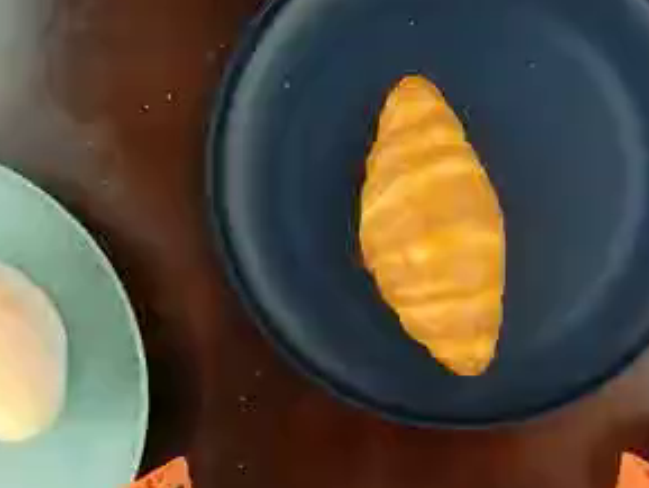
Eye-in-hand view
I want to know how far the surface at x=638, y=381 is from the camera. 258 millimetres
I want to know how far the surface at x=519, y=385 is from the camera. 261 millimetres
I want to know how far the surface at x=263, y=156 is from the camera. 303 millimetres
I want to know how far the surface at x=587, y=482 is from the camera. 253 millimetres
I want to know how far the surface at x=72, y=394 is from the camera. 297 millimetres
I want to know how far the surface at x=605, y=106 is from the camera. 284 millimetres
